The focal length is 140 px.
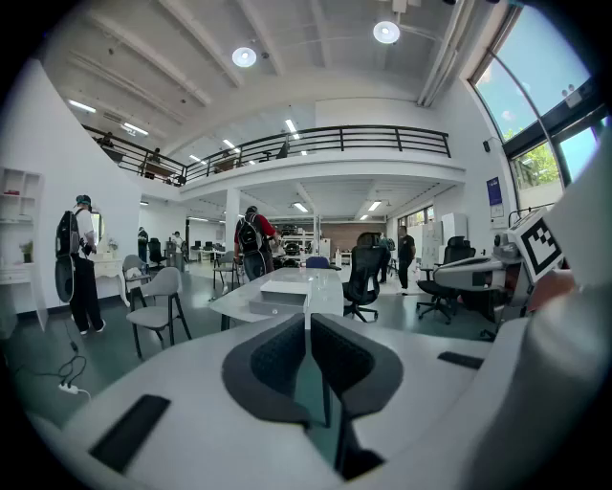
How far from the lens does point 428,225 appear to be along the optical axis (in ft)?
10.28

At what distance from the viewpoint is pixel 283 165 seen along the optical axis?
277.4 cm

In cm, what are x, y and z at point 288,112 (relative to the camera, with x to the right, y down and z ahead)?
(-63.0, -468.3, 401.7)

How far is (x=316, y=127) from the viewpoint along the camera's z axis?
2825 millimetres

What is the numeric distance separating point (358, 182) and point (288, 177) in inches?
72.82

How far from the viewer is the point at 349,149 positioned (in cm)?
274.5

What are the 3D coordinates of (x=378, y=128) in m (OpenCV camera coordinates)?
(1.598, -2.584, 2.496)

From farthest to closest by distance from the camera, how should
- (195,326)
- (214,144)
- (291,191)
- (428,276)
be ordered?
1. (214,144)
2. (291,191)
3. (428,276)
4. (195,326)

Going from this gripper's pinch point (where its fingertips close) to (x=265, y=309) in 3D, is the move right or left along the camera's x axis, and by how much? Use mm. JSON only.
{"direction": "left", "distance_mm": 177}

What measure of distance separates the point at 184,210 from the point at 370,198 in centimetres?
664.4

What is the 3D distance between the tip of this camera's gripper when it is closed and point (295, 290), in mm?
599

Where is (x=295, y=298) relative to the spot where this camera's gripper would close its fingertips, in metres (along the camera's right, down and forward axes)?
(-0.056, 0.199, 0.549)

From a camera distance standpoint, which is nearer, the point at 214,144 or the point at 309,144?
the point at 309,144

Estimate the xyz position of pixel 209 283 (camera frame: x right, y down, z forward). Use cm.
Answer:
(-241.7, 97.8, 317.3)

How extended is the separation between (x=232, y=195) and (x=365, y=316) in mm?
3693

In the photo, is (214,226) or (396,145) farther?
(214,226)

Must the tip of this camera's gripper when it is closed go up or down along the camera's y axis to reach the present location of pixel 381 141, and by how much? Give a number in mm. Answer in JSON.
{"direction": "up", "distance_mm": 2318}

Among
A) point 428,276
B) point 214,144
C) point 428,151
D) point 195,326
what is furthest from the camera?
point 214,144

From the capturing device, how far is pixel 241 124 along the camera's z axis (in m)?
4.17

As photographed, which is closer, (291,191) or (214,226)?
(291,191)

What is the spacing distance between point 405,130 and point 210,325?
16.634ft

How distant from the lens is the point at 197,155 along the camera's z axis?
519.5cm

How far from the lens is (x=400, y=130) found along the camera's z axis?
94.02 inches

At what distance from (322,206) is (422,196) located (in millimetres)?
3410

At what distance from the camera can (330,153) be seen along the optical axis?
8.370ft

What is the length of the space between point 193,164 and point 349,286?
5.81 m

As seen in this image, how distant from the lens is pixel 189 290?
8.511 feet
